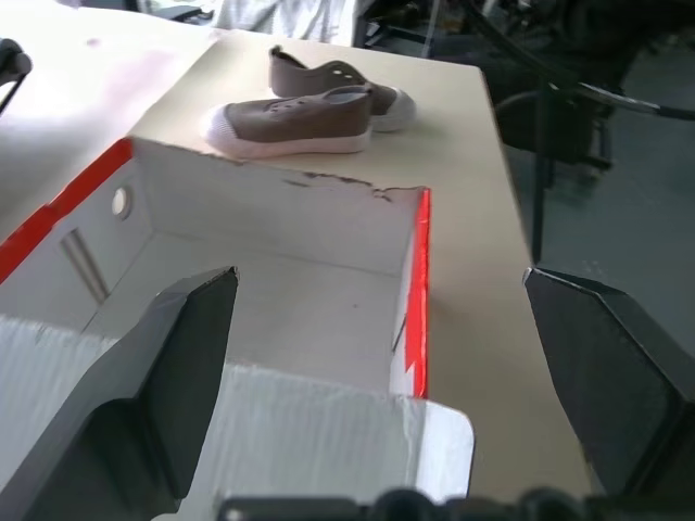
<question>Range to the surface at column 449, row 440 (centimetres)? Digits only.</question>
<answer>15</answer>
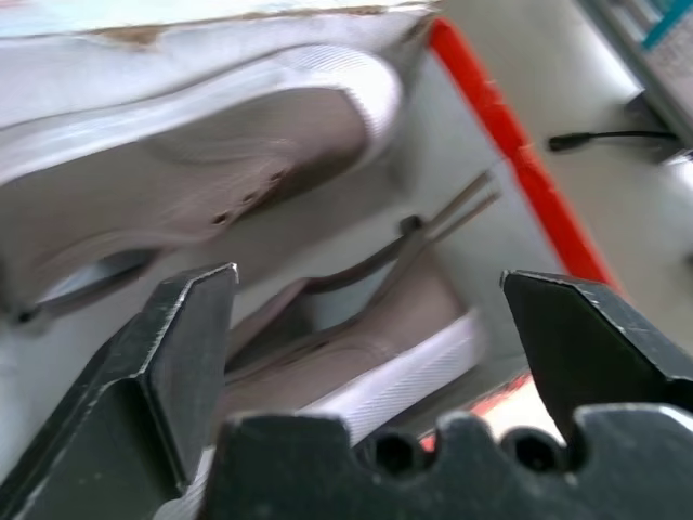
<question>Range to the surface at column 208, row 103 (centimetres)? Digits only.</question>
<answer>15</answer>
